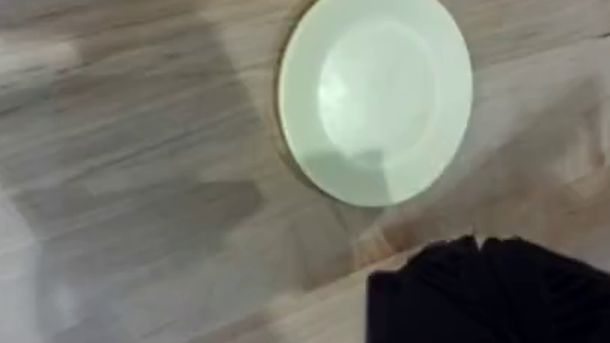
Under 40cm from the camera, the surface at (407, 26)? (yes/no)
yes
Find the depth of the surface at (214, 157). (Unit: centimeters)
That's 25.8cm.
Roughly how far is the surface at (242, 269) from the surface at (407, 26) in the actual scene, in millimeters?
Approximately 149mm.
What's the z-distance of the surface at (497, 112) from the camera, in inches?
It's about 12.7in away.
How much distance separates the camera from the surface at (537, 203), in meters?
That's 0.350m.
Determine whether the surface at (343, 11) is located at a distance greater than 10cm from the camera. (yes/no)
yes
